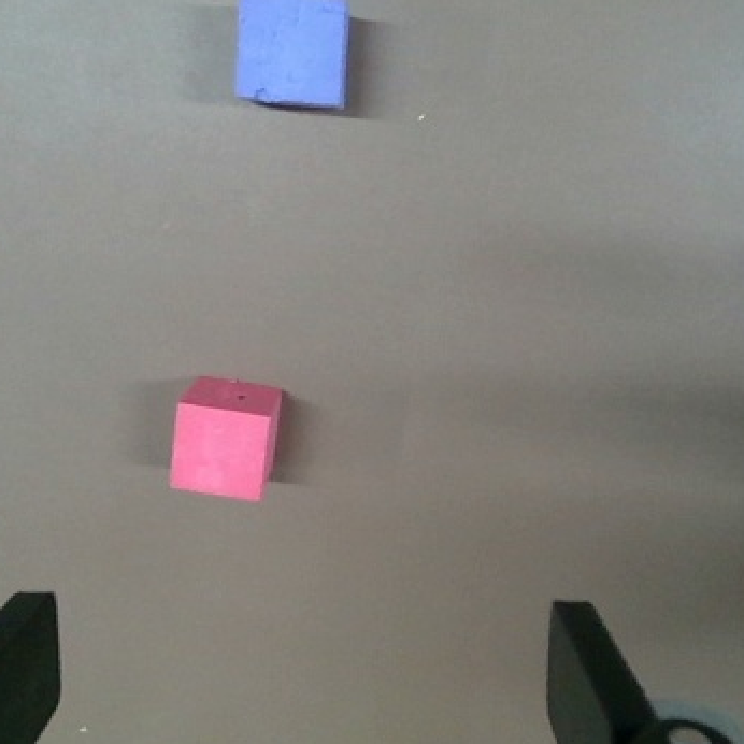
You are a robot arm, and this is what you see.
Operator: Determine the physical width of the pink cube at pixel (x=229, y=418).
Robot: 2.5 in
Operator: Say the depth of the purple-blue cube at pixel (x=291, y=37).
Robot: 18.6 in
